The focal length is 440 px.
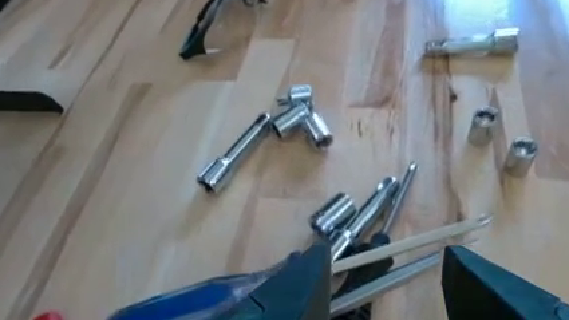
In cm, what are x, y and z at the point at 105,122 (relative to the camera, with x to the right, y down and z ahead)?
(-13.6, -2.8, 35.5)

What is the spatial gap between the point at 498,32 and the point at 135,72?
0.974 ft

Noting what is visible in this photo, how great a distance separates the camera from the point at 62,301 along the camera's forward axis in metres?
0.265

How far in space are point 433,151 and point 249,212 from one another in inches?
5.03

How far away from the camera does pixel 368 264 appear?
0.224 metres

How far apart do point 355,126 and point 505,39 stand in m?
0.138

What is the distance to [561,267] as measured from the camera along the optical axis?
220mm

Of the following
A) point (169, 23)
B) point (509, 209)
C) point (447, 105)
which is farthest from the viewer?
point (169, 23)

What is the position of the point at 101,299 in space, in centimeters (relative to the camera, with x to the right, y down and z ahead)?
(-10.6, 8.2, 26.1)

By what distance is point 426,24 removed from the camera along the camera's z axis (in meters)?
0.366

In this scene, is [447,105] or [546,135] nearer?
[546,135]

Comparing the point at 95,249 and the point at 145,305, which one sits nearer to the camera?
the point at 145,305

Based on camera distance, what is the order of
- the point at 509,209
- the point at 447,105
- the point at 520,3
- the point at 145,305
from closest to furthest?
the point at 145,305 < the point at 509,209 < the point at 447,105 < the point at 520,3

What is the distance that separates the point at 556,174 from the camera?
256 mm

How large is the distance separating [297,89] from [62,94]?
20.2 cm

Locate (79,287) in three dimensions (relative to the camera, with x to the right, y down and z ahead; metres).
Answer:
(-0.121, 0.076, 0.269)

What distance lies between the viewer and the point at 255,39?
1.282ft

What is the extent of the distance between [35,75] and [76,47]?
0.043m

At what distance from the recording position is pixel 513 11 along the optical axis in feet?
1.178

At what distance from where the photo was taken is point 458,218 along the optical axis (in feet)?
0.820

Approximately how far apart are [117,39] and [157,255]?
236mm

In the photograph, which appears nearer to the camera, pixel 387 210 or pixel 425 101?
pixel 387 210

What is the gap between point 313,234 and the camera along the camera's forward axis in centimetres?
26.1
